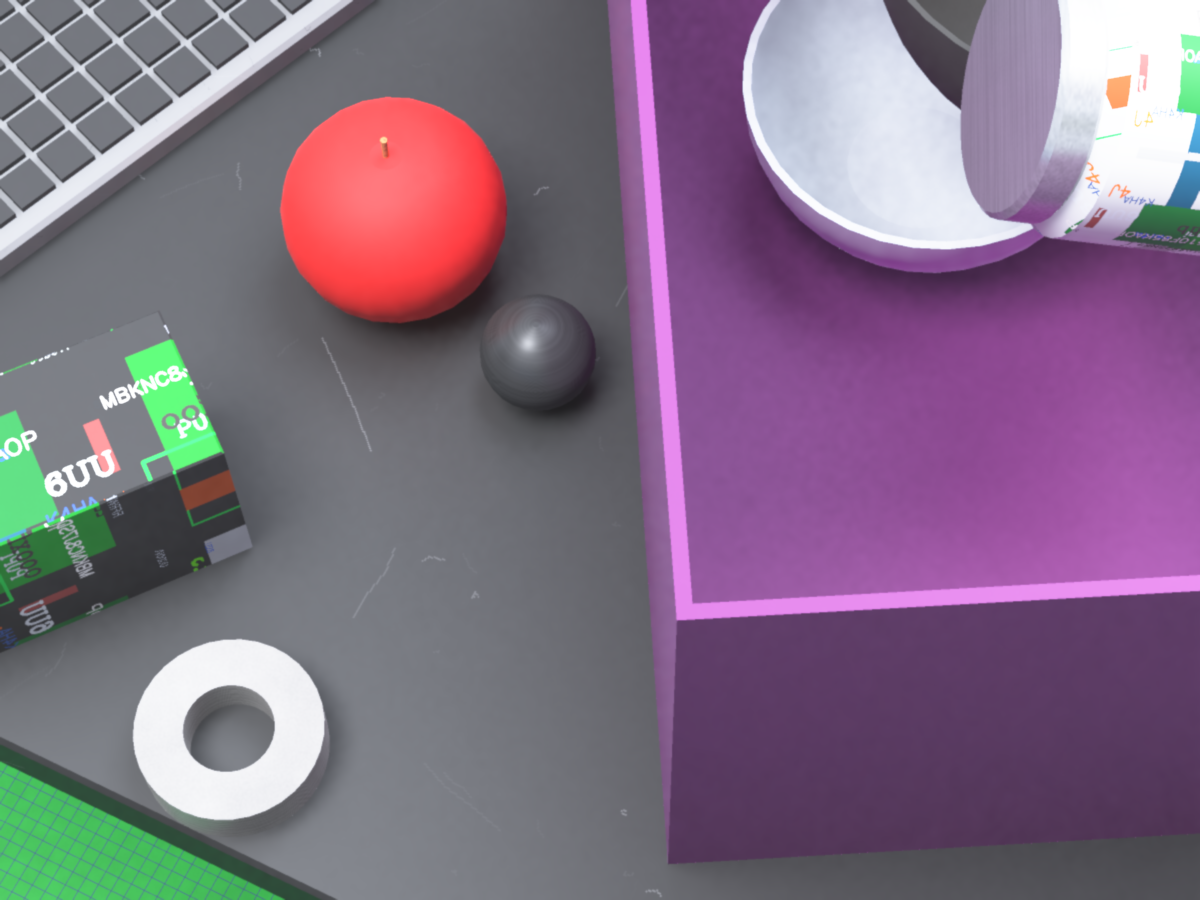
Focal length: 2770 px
Question: Estimate how far from the lens the ball at (537,352) is. (in centimetres) No need to be exact. Don't use digits.
Answer: One hundred centimetres

Question: What's the range from the camera to the surface at (1026,271)? (in centimetres) No need to be exact. Don't use digits.
Answer: One hundred five centimetres

Question: what is distance of the surface at (1190,678) to the camera
(in centimetres) No need to be exact. Don't use digits.
Answer: Eighty-two centimetres

Question: What's the distance from my viewpoint to the surface at (655,752)? (in centimetres) No need to be exact. Don't use digits.
Answer: Ninety-seven centimetres

